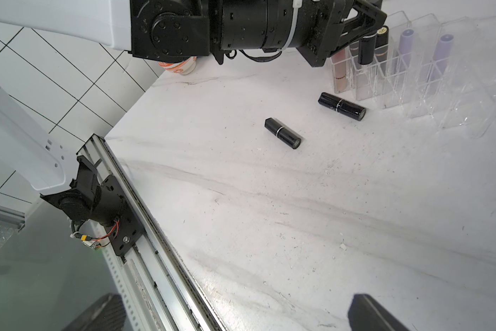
Teleop check — nudging the hand 0.09 m forward, would it still be short of the marble?
Yes
is the marble on the gripper's right side
Yes
